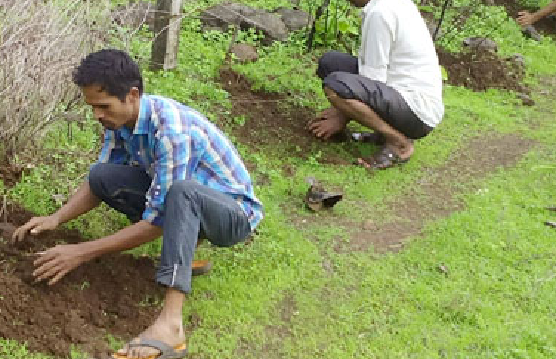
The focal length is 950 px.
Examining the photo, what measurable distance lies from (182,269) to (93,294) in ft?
1.38

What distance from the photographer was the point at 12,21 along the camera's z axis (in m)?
4.30

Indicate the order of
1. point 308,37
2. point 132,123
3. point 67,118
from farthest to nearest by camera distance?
1. point 308,37
2. point 67,118
3. point 132,123

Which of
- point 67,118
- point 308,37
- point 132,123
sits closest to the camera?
point 132,123

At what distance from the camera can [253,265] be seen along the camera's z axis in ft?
13.4

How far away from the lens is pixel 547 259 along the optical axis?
14.7 ft

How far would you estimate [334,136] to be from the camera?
5.40 m

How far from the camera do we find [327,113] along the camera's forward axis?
5.41 metres

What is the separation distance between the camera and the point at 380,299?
4030 millimetres

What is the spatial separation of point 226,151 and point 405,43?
70.6 inches

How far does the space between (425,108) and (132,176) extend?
203 cm

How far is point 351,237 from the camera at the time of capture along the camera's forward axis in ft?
14.8

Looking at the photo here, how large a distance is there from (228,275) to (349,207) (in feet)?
3.25

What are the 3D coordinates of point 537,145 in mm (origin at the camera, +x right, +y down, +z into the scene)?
(1530, -208, 5785)

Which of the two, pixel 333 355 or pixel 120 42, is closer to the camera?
pixel 333 355

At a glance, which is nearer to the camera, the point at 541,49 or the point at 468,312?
the point at 468,312

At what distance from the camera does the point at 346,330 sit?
3795 mm

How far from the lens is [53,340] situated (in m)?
3.37

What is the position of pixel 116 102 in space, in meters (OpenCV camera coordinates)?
(-0.57, -0.27, 3.33)

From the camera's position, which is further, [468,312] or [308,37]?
[308,37]

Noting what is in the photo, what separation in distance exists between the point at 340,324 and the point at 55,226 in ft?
3.94

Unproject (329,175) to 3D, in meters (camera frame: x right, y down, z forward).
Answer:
(0.26, -0.03, 5.05)

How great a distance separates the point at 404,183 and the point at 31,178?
1986 mm
